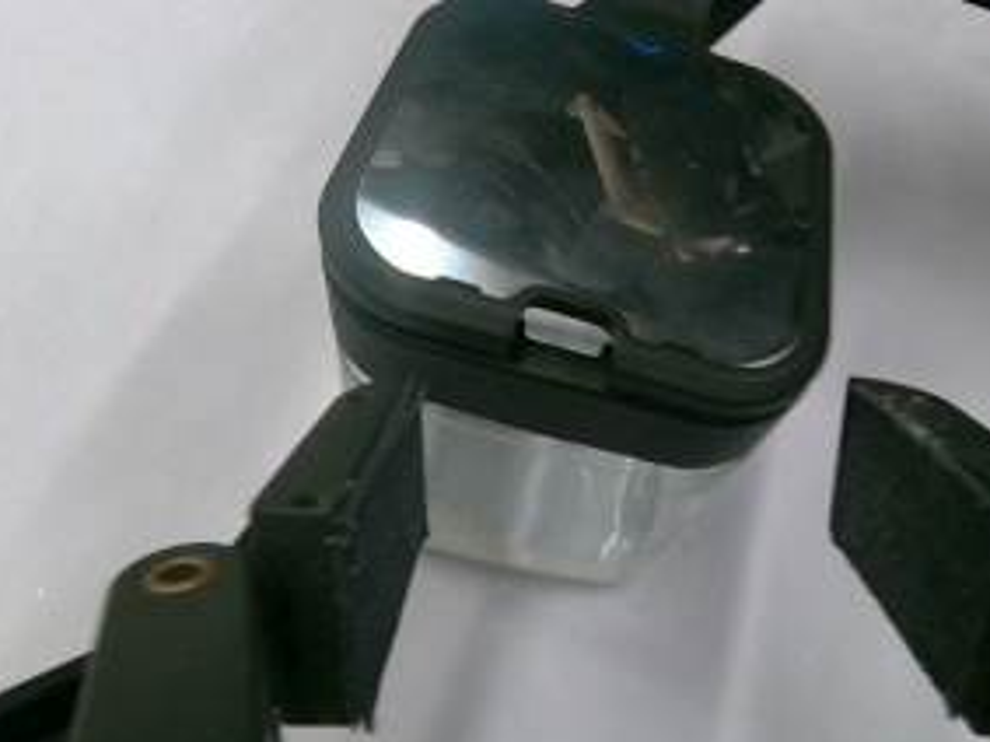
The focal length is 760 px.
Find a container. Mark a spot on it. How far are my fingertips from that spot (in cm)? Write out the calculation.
Where the fingertips would meet: pixel (624, 433), depth ≈ 11.2 cm
Container: pixel (575, 204), depth ≈ 11.4 cm
Ahead = object depth − fingertip depth = 11.4 − 11.2 = 0.2 cm
Right of the fingertips ≈ -0.7 cm
Down from the fingertips ≈ -3.4 cm
Straight-line distance = √(ahead² + right² + down²) = √(0.2² + (-0.7)² + (-3.4)²) = 3.5 cm
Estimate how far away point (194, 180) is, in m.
0.21
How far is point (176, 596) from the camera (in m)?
0.07
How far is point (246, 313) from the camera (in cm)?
19.3
